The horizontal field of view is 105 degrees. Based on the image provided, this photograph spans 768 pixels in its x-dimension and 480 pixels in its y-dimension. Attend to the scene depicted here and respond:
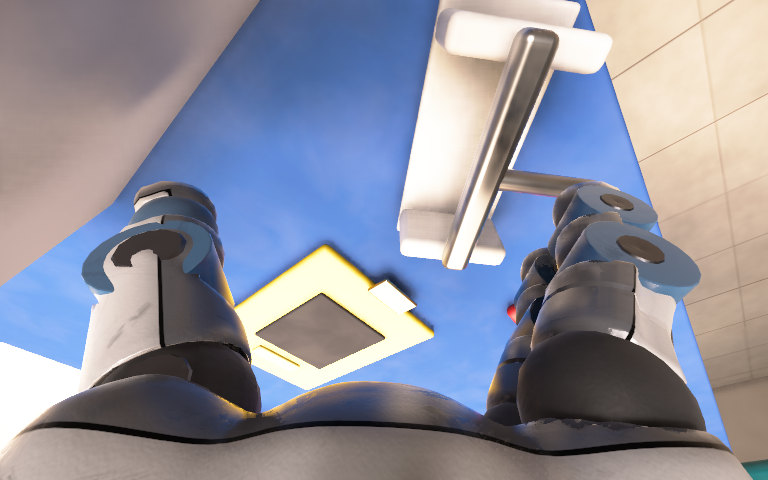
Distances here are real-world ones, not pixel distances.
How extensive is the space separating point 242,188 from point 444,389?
0.313 metres

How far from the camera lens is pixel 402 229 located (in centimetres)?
17.3

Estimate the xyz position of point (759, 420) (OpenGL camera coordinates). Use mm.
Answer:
(2084, -1002, -1657)

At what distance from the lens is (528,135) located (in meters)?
0.164

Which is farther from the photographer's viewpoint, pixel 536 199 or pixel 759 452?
pixel 759 452

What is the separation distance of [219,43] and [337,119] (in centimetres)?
5.9

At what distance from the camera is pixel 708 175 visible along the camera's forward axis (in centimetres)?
95.7

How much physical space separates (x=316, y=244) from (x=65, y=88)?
155 mm

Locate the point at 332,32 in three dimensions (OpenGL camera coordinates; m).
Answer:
(-0.024, 0.095, -0.137)

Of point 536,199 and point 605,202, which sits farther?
point 536,199

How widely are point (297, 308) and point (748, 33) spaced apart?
1.203 metres

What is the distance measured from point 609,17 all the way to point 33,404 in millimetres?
1316

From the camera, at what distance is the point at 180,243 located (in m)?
0.074

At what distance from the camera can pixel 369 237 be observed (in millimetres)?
212

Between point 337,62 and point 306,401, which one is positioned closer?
point 306,401

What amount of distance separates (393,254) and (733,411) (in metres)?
2.712

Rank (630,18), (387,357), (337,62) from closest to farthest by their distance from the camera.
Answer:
1. (337,62)
2. (387,357)
3. (630,18)

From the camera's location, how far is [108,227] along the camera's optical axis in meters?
0.211

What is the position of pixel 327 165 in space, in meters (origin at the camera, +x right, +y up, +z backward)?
(-0.034, 0.044, -0.178)

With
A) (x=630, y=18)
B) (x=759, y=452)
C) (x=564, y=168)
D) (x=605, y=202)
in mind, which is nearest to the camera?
(x=605, y=202)

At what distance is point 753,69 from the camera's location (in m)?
0.770

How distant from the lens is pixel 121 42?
7.2 centimetres

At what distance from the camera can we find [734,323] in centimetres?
143.4
